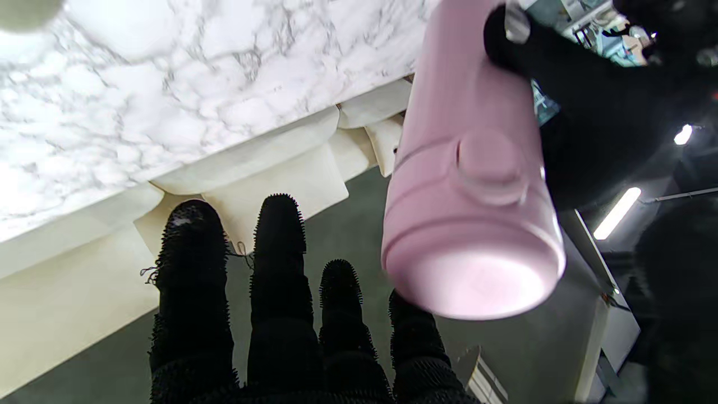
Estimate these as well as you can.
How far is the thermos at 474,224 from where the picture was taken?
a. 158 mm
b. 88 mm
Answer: b.
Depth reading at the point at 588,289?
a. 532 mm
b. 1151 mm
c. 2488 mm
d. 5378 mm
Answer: b.
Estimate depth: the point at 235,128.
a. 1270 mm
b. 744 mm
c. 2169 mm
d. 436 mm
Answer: d.
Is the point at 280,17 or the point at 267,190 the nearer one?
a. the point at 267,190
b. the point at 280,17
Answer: b.
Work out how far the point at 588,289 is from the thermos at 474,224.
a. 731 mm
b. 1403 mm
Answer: b.
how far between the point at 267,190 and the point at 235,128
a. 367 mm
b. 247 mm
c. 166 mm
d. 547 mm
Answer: b.
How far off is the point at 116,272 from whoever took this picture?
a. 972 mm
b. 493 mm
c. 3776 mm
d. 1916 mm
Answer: b.
